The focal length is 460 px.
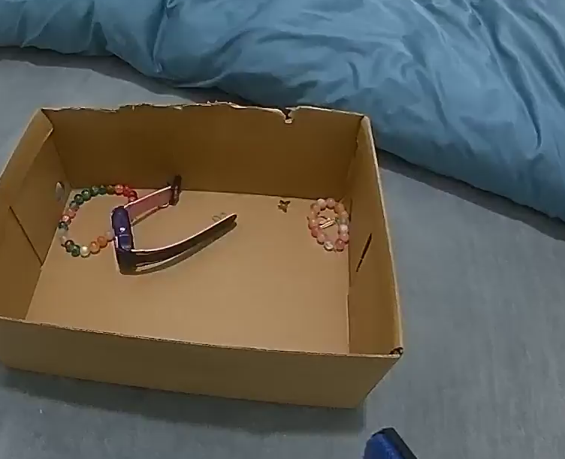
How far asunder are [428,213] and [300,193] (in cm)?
13.9

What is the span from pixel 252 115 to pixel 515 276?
0.306 m

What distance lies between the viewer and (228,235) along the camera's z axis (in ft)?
1.454

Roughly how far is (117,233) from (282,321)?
162 mm

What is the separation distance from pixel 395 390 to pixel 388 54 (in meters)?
0.346

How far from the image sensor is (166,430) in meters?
0.325

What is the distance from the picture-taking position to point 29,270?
37.5cm

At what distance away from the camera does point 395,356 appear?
25.9 centimetres

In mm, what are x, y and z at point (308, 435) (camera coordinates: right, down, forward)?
(25, 156, 334)

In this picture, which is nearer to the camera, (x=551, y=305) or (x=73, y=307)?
(x=73, y=307)

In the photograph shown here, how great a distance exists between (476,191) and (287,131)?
0.241 meters

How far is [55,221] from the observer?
0.427m

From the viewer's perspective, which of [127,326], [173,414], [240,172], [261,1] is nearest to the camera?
[173,414]

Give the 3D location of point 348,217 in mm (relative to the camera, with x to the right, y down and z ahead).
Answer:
(66, -13, 462)

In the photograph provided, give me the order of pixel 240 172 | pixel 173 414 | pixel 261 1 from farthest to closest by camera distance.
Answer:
pixel 261 1 → pixel 240 172 → pixel 173 414

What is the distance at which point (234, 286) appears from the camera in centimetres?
40.9

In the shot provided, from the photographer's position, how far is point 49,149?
402mm

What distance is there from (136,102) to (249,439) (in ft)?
1.440

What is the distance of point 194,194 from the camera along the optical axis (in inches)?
18.57

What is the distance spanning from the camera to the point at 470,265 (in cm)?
44.3

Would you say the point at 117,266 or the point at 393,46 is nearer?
the point at 117,266

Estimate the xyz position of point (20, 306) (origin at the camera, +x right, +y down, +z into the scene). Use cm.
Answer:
(-23.0, 6.3, 35.8)
